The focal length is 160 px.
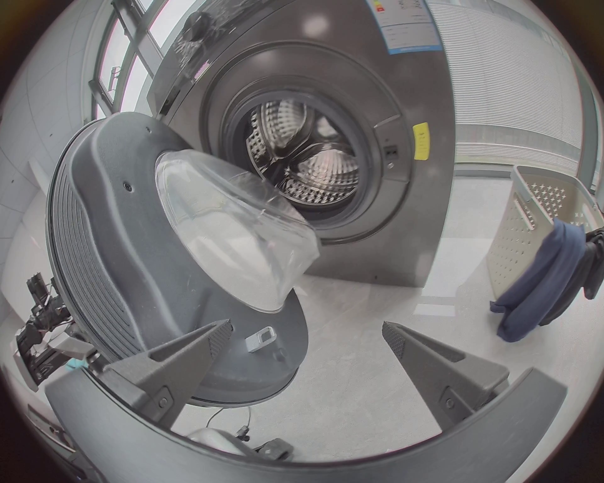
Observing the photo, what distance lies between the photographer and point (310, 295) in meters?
0.65

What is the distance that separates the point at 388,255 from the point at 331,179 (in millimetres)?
333

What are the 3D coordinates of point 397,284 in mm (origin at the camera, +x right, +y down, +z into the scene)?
(321, 147, 496)

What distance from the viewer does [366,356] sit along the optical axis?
0.42 metres

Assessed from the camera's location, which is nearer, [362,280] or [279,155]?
[362,280]

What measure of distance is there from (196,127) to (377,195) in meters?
0.42

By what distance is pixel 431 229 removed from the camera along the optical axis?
0.926ft

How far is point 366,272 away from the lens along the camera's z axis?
50.3cm

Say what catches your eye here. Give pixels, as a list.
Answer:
- basket (534, 202)
- blue garment (541, 277)

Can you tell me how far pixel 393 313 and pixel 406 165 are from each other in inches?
17.93

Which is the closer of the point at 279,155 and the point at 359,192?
the point at 359,192

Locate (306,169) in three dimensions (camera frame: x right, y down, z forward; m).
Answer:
(0.017, -0.287, 0.623)

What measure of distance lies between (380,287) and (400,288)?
0.07 meters

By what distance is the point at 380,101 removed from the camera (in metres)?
0.16

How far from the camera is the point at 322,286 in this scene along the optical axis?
2.132 feet

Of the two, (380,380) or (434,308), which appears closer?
(380,380)

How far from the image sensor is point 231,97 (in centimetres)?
21.9

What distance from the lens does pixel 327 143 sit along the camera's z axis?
510mm
